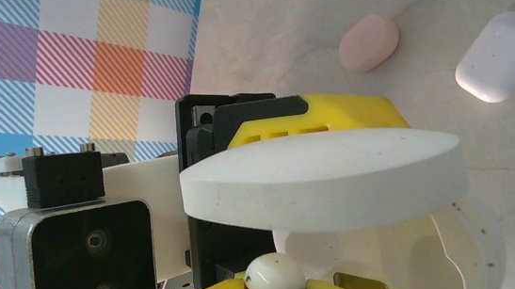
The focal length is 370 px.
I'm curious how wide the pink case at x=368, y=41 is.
about 2.4 in
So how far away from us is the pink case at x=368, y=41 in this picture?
about 13.5 in
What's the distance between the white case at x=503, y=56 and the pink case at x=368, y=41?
about 4.7 in
